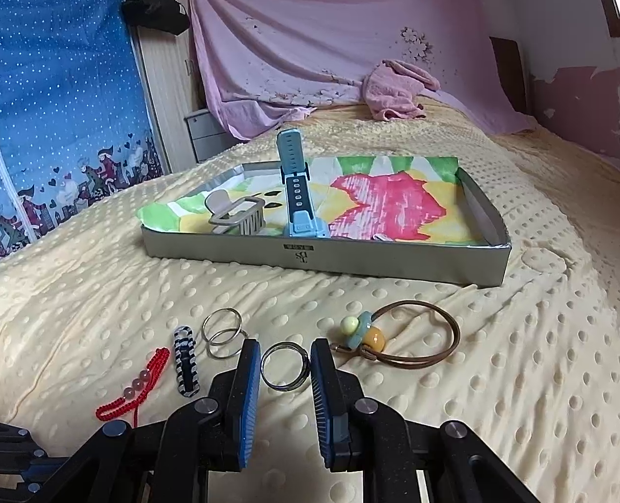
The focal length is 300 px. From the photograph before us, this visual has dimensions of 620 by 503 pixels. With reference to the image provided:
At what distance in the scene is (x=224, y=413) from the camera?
7.4cm

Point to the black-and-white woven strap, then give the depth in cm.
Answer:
[184, 361], 17.5 cm

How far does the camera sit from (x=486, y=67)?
4.022ft

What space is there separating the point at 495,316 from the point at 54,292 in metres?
0.397

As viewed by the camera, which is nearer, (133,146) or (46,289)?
(46,289)

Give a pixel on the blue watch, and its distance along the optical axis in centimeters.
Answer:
[299, 186], 25.2 centimeters

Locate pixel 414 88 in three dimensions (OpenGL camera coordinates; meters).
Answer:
(0.455, 0.693, -1.098)

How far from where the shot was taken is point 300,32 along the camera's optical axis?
1.364 m

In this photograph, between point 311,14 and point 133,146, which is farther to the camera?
point 311,14

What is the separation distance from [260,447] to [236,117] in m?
1.487

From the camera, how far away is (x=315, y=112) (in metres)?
1.254

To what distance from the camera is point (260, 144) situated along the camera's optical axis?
803mm

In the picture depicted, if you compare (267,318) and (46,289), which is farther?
(46,289)

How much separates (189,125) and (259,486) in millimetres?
1679

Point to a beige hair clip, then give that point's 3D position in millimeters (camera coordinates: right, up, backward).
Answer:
(237, 215), at (-69, 35, -283)

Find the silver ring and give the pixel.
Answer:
(285, 366)

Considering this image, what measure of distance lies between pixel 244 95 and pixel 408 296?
1442 millimetres

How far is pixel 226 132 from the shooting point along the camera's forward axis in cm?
136.9

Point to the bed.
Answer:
[525, 407]

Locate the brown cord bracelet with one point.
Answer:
(417, 333)

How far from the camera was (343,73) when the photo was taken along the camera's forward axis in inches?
52.35

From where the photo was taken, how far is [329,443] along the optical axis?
0.218ft

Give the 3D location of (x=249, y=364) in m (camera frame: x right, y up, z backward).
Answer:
(-0.021, -0.039, -0.097)
